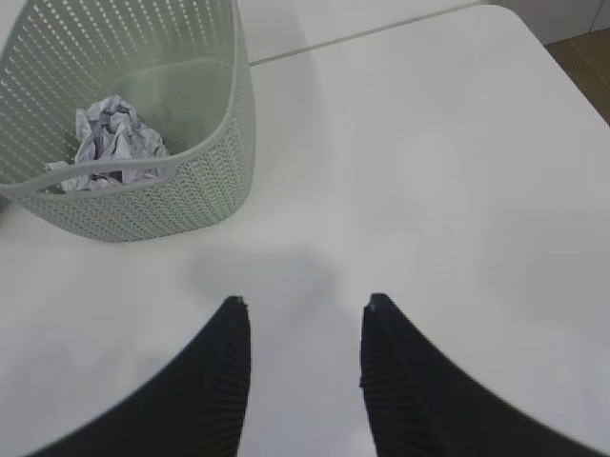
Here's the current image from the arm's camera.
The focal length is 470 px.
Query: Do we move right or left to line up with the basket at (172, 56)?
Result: Left
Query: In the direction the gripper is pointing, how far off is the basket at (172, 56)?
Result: Approx. 0.334 metres
